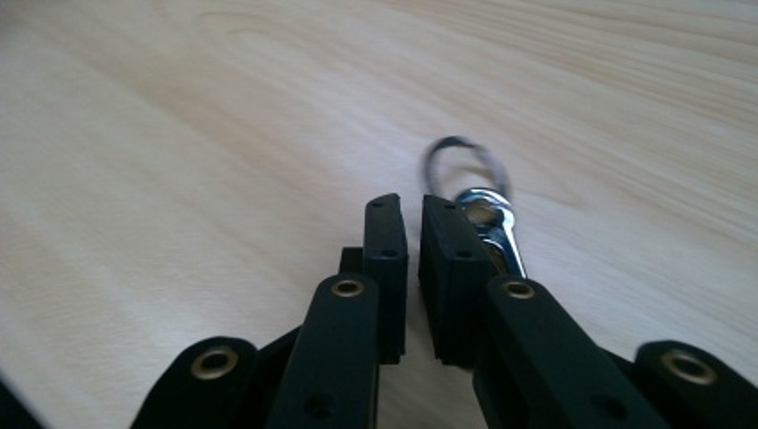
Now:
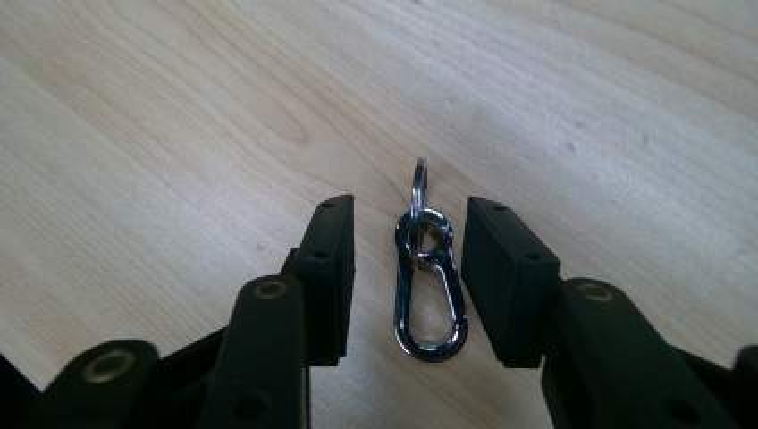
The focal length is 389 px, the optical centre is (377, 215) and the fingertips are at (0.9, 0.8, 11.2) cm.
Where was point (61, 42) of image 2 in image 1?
[179, 69]
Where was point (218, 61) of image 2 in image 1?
[343, 78]
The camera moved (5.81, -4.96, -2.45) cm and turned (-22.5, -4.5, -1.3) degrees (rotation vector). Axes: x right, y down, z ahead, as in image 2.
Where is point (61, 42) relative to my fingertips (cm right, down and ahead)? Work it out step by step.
Same point in image 1: (179, 69)
Lens distortion: small
Corrected for the turn = (179, 69) rotated by (22.5, 4.5, 1.3) degrees = (174, -142)
Disparity in y = -142 - 42 = -184 px
Pixels from centre = -142 - 215 = -357 px
Depth = (focal length · move down - pixels from centre · move ahead) / disparity = (389 · (-4.96) - (-357) · (-2.45)) / (-184) = (-1929.44 - 874.65) / (-184) = -2804.09 / (-184) = 15.2 cm
Right of the camera = (x - centre x) · depth / focal length = (61 - 377) · 15.2 / 389 = -12.3 cm
Down from the camera = (y - centre y) · depth / focal length = (42 - 215) · 15.2 / 389 = -6.8 cm
From the fingertips = (right, down, depth) - fingertips = (-12.3, -6.8, 15.2) - (0.9, 0.8, 11.2) = (-13.2, -7.6, 4.0) cm
Between the fingers? no
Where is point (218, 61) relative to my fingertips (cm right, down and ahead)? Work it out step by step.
Same point in image 1: (343, 78)
Lens distortion: small
Corrected for the turn = (343, 78) rotated by (22.5, 4.5, 1.3) degrees = (375, -134)
Disparity in y = -134 - 61 = -195 px
Pixels from centre = -134 - 215 = -349 px
Depth = (focal length · move down - pixels from centre · move ahead) / disparity = (389 · (-4.96) - (-349) · (-2.45)) / (-195) = (-1929.44 - 855.05) / (-195) = -2784.49 / (-195) = 14.3 cm
Right of the camera = (x - centre x) · depth / focal length = (218 - 377) · 14.3 / 389 = -5.8 cm
Down from the camera = (y - centre y) · depth / focal length = (61 - 215) · 14.3 / 389 = -5.7 cm
From the fingertips = (right, down, depth) - fingertips = (-5.8, -5.7, 14.3) - (0.9, 0.8, 11.2) = (-6.7, -6.5, 3.1) cm
Between the fingers? no
